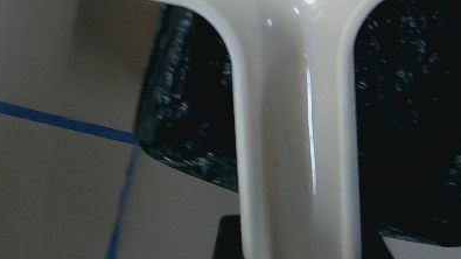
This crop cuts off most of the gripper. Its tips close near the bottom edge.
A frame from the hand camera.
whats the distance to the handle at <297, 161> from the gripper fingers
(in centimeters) It measures 3.9 centimeters.
